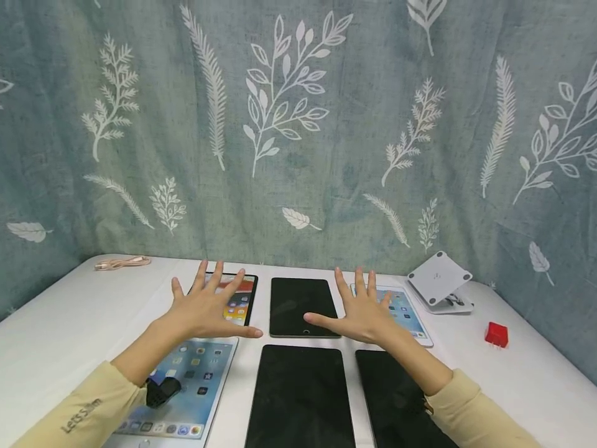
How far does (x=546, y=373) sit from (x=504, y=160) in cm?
46.9

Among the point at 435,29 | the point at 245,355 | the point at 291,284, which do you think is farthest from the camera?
the point at 291,284

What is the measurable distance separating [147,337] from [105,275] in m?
0.391

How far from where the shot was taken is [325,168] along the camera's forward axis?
0.680 m

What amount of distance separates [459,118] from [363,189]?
0.251 meters

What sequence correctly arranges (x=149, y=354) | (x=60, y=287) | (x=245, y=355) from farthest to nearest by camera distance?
(x=60, y=287) → (x=245, y=355) → (x=149, y=354)

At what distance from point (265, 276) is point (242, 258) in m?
0.094

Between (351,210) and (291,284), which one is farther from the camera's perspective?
(291,284)

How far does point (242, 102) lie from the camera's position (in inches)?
23.84

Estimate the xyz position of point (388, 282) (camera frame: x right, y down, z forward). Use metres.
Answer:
(0.237, 0.170, 0.796)

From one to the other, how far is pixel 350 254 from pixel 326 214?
139 millimetres

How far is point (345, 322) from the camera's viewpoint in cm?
42.9

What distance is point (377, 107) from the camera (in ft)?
2.008

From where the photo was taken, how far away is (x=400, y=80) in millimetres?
609

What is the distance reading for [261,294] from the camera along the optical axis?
0.661 m

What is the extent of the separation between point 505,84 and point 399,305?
55.3 centimetres

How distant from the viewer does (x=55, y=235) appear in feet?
2.057

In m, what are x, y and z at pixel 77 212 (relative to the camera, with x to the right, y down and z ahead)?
(-0.455, -0.027, 0.661)

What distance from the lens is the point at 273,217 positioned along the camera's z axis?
0.721 m

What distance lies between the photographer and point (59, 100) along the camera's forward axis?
572 mm

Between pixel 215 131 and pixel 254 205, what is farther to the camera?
pixel 254 205

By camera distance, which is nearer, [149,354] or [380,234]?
[149,354]

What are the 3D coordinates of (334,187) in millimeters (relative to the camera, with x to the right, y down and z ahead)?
(82, -94, 701)
